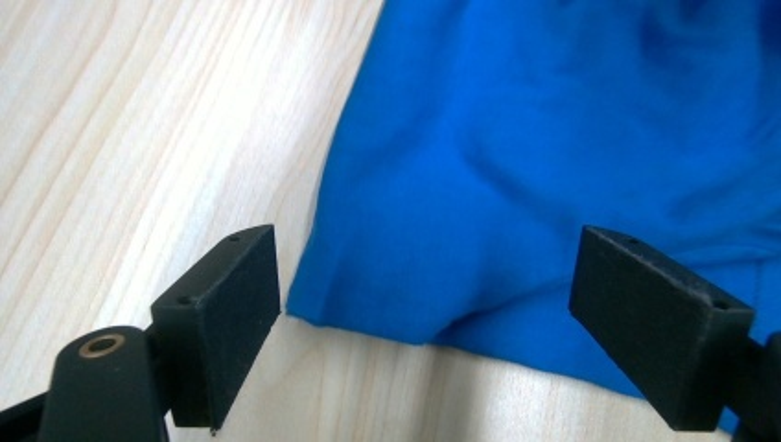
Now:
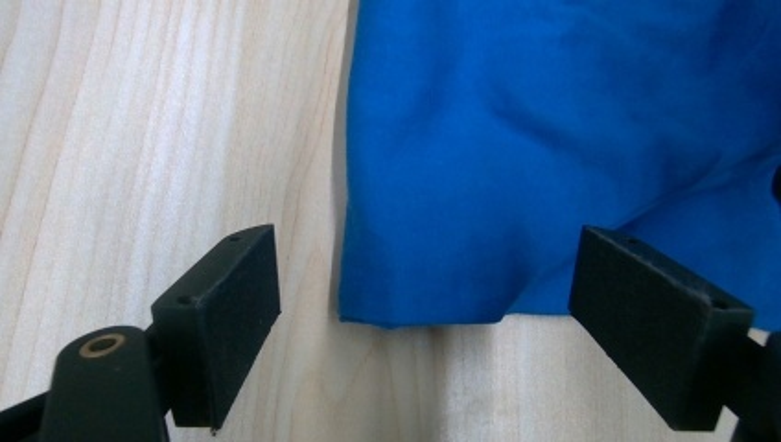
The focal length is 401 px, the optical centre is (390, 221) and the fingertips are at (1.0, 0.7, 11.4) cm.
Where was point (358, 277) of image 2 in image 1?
[305, 277]
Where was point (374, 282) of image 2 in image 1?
[316, 284]
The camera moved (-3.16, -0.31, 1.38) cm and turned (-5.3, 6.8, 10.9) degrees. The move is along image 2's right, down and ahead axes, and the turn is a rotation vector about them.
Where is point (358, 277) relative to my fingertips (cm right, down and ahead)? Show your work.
Match in image 1: (305, 277)
Lens distortion: small
With the camera's turn undone = (305, 277) rotated by (5.3, -6.8, -10.9) degrees = (264, 261)
Shift in x = 264 - 358 = -94 px
Pixels from centre = 264 - 390 = -126 px
Depth = (focal length * move right - pixels from centre * move ahead) / shift = (401 * (-3.16) - (-126) * 1.38) / (-94) = (-1267.16 - (-173.88)) / (-94) = -1093.28 / (-94) = 11.6 cm
Right of the camera = (x - centre x) * depth / focal length = (358 - 390) * 11.6 / 401 = -0.9 cm
Down from the camera = (y - centre y) * depth / focal length = (277 - 221) * 11.6 / 401 = 1.6 cm
From the fingertips = (right, down, depth) - fingertips = (-0.9, 1.6, 11.6) - (1.0, 0.7, 11.4) = (-1.9, 0.9, 0.2) cm
Between the fingers? yes
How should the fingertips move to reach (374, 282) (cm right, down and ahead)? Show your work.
Match in image 1: (316, 284)
Lens distortion: small
With the camera's turn undone = (316, 284) rotated by (5.3, -6.8, -10.9) degrees = (277, 265)
Shift in x = 277 - 374 = -97 px
Pixels from centre = 277 - 390 = -113 px
Depth = (focal length * move right - pixels from centre * move ahead) / shift = (401 * (-3.16) - (-113) * 1.38) / (-97) = (-1267.16 - (-155.94)) / (-97) = -1111.22 / (-97) = 11.5 cm
Right of the camera = (x - centre x) * depth / focal length = (374 - 390) * 11.5 / 401 = -0.5 cm
Down from the camera = (y - centre y) * depth / focal length = (282 - 221) * 11.5 / 401 = 1.7 cm
From the fingertips = (right, down, depth) - fingertips = (-0.5, 1.7, 11.5) - (1.0, 0.7, 11.4) = (-1.5, 1.0, 0.1) cm
Between the fingers? yes
